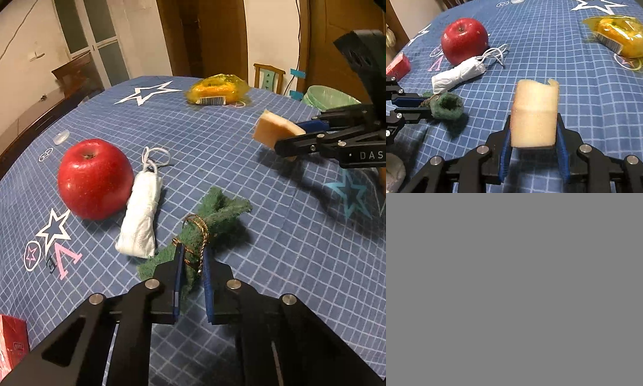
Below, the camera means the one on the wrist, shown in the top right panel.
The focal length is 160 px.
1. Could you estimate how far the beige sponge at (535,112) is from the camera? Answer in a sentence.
Relative to the camera, the beige sponge at (535,112) sits at a depth of 4.6in.
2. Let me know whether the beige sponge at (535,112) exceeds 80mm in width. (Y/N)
N
